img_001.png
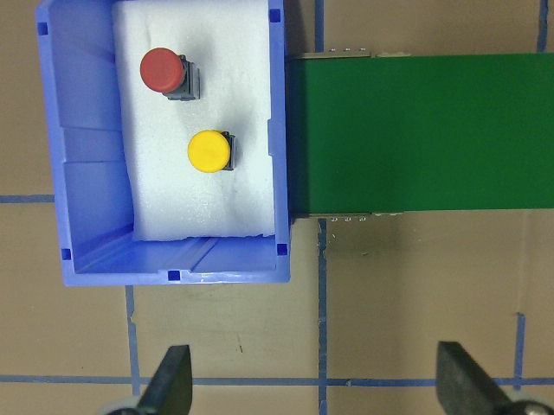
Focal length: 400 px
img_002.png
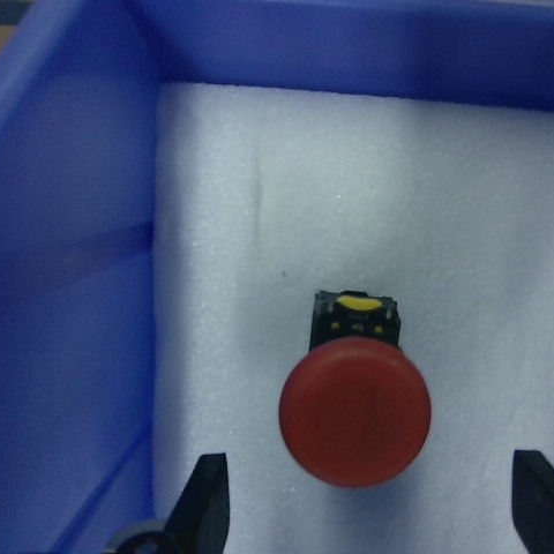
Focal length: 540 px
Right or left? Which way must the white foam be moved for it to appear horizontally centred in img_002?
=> Left.
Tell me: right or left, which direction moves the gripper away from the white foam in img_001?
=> Right.
